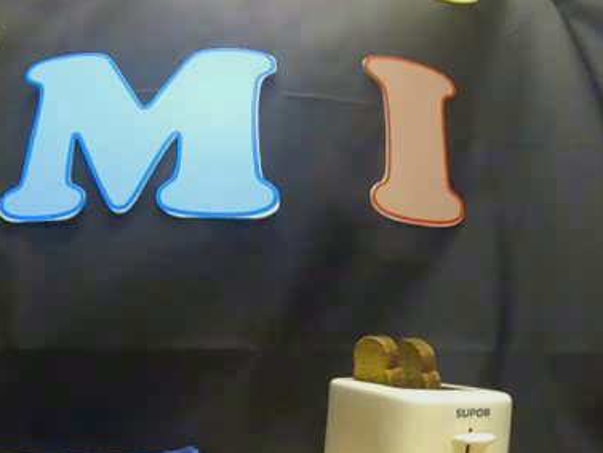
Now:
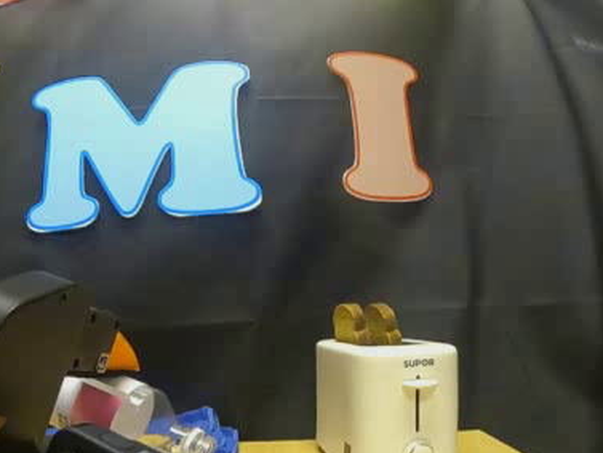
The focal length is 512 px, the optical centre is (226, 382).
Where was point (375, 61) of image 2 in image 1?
[412, 69]
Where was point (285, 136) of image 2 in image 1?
[309, 139]
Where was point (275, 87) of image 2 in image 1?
[303, 83]
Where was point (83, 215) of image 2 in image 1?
[66, 206]
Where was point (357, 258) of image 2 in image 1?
[376, 286]
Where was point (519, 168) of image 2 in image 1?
[555, 201]
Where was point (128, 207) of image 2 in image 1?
[120, 201]
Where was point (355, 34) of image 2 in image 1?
[392, 39]
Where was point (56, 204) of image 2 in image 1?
[36, 191]
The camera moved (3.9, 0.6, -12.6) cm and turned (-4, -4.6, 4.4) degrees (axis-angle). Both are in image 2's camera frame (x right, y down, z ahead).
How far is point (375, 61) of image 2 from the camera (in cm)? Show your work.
Match in image 1: (412, 69)
Lens distortion: too large to triangulate
Estimated depth ≈ 69.5 cm
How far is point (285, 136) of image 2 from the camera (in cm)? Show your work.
Match in image 1: (309, 139)
Lens distortion: too large to triangulate
Estimated depth ≈ 71.1 cm
